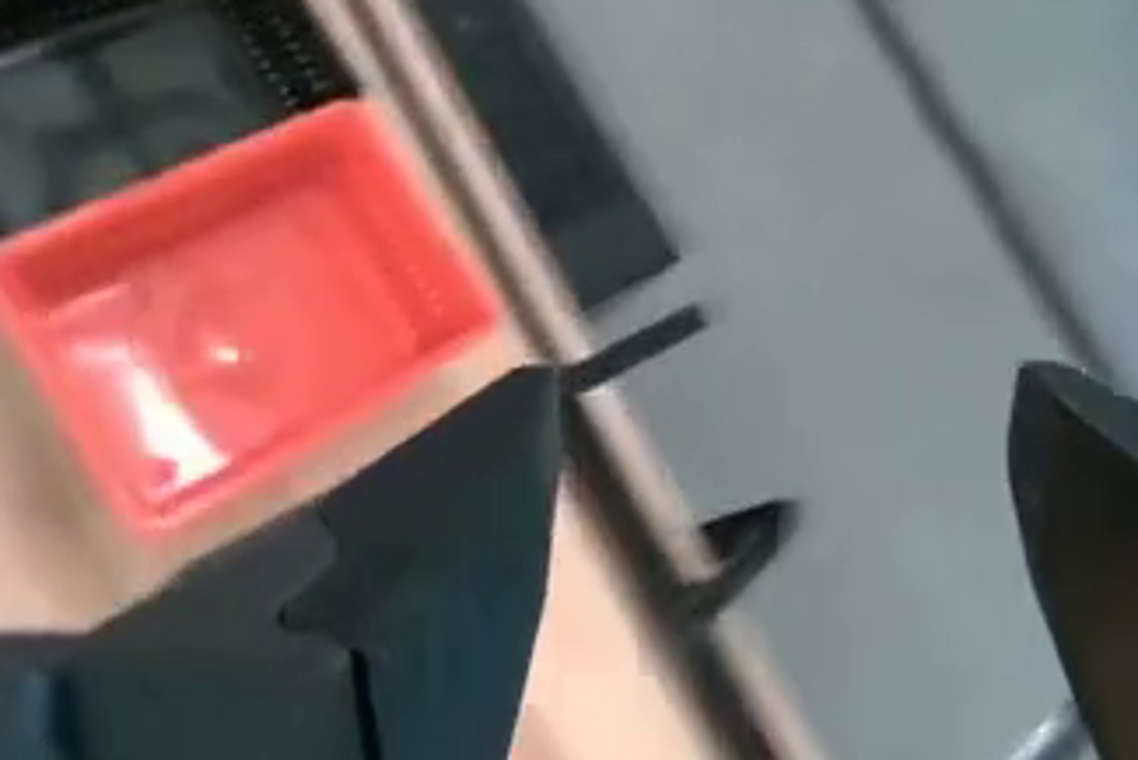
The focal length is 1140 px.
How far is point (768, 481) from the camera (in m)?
1.620
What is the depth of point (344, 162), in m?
0.477
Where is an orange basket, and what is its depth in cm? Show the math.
Location: (229, 337)
Edges: (58, 408), (421, 190)
Size in pixels = √((421 - 58)² + (408 - 190)²) = 423 px
Physical size ≈ 15.5 cm
Distance from the camera = focal length · physical size / size in pixels = 1140 · 15.5 / 423 = 41.8 cm
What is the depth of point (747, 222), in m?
1.791
